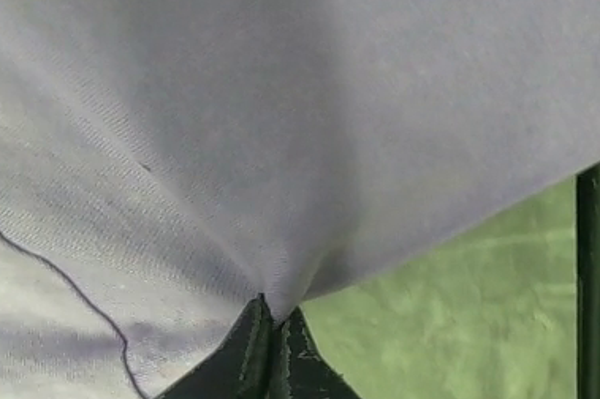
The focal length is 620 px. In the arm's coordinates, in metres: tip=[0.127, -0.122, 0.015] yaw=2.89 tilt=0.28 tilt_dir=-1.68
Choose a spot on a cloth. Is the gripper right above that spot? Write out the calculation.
Cloth: at (117, 97)
Spot straight below the gripper: (280, 301)
Gap right in the image ≈ -0.033 m
Gap up in the image ≈ 0.051 m
Image right, in the arm's axes = (cos(yaw), sin(yaw)) = (cos(2.89), sin(2.89)) = (-0.969, 0.249)
Image up, in the arm's axes = (-sin(yaw), cos(yaw)) = (-0.249, -0.969)
Move = gap right * image right + gap up * image up = -0.033 * (-0.969, 0.249) + 0.051 * (-0.249, -0.969) = (0.019, -0.058) m
New position = tip + move = (0.127, -0.122) + (0.019, -0.058) = (0.146, -0.180) m
Length of the move = sqrt(0.019^2 + (-0.058)^2) = 0.061 m
Lined up (within 0.02 m)? 0.061 >= 0.02, so no
